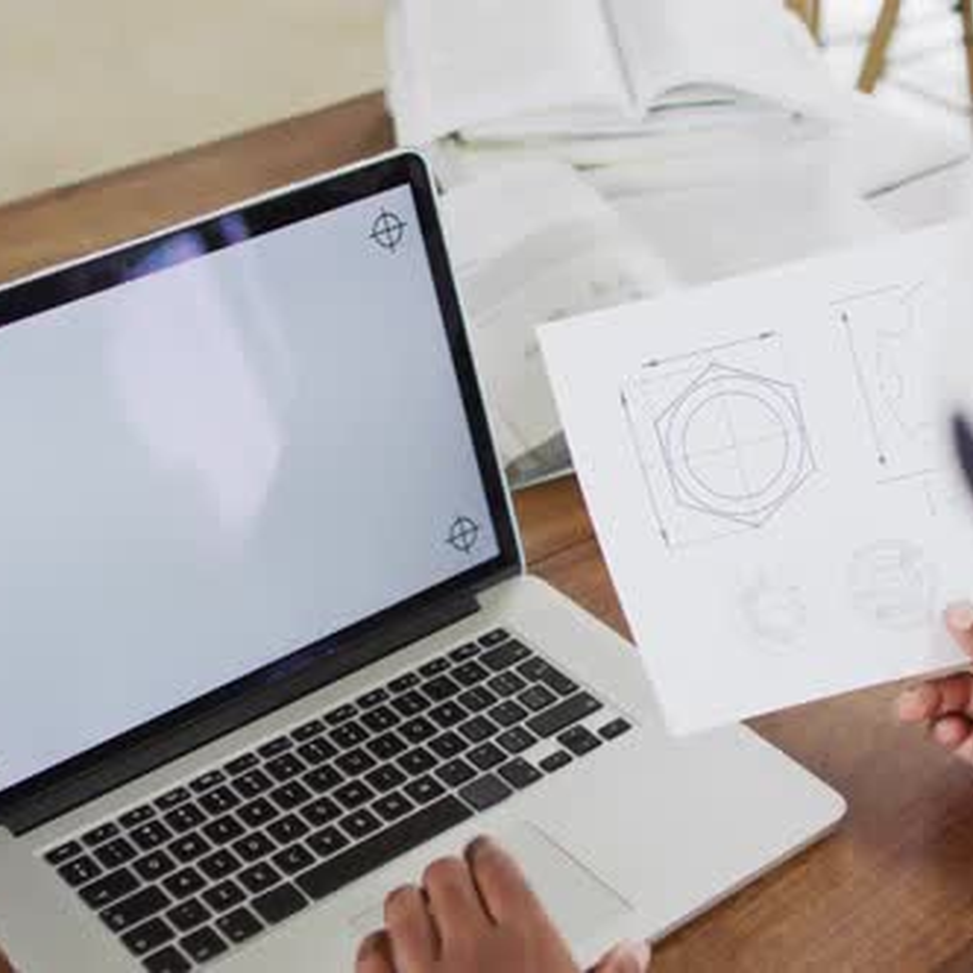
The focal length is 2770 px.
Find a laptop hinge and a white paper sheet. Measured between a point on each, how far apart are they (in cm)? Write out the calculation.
Laptop hinge: at (238, 713), depth: about 126.3 cm
White paper sheet: at (783, 479), depth: about 125.2 cm
Offset in the image plane: about 26.9 cm
Depth offset = 126.3 - 125.2 = 1.1 cm
Total distance = sqrt(offset in the image plane^2 + depth offset^2) = sqrt(26.9^2 + 1.1^2) = 26.9 cm
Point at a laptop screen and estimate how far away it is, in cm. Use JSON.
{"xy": [153, 485], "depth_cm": 123.0}
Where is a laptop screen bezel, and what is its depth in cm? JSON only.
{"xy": [30, 306], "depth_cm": 119.1}
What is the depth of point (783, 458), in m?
1.251
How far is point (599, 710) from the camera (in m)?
1.264
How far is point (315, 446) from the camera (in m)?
1.268
